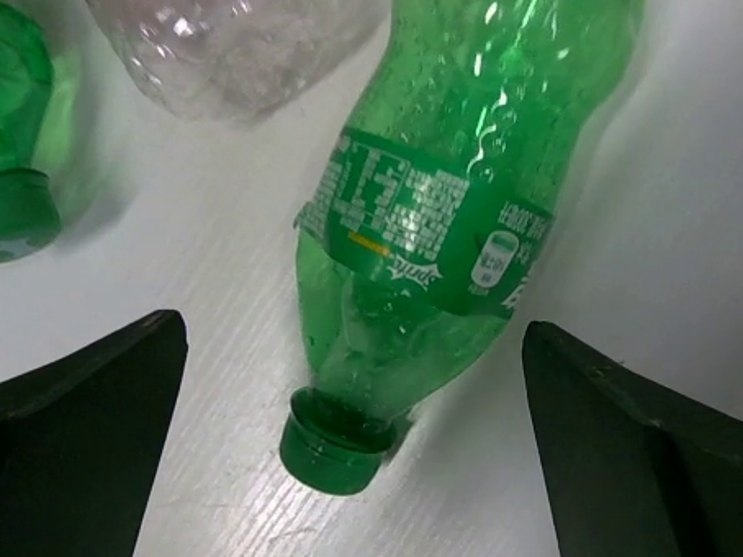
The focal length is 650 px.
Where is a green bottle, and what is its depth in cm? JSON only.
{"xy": [426, 223], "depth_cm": 14.5}
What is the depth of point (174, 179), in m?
0.218
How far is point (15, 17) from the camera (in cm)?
19.8
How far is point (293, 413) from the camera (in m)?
0.180
